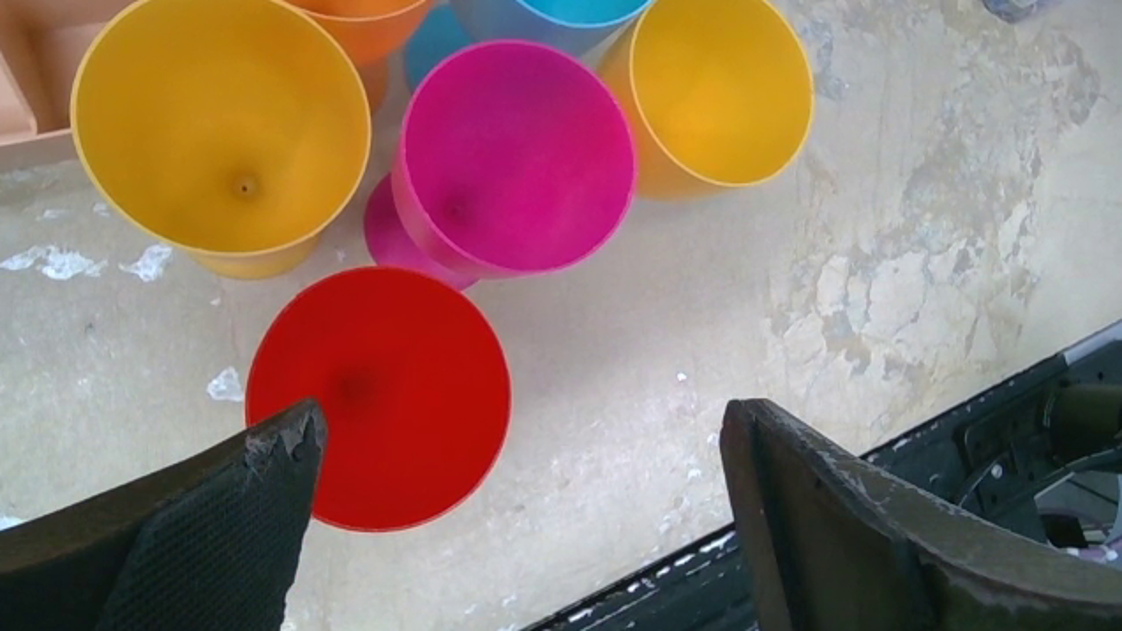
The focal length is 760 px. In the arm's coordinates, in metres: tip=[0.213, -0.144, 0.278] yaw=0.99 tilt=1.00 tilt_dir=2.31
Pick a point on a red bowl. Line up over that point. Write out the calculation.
Red bowl: at (383, 348)
Where the gripper would land: (412, 394)
Offset right in the image ~ -0.010 m
Offset up in the image ~ 0.019 m
Image right, in the arm's axes = (cos(yaw), sin(yaw)) = (cos(0.99), sin(0.99)) = (0.549, 0.836)
Image up, in the arm's axes = (-sin(yaw), cos(yaw)) = (-0.836, 0.549)
Move = offset right * image right + offset up * image up = -0.010 * (0.549, 0.836) + 0.019 * (-0.836, 0.549) = (-0.021, 0.002) m
New position = tip + move = (0.213, -0.144) + (-0.021, 0.002) = (0.192, -0.142) m
Length of the move = sqrt((-0.021)**2 + 0.002**2) = 0.021 m
Already lined up (within 0.02 m)? 0.021 >= 0.02, so no
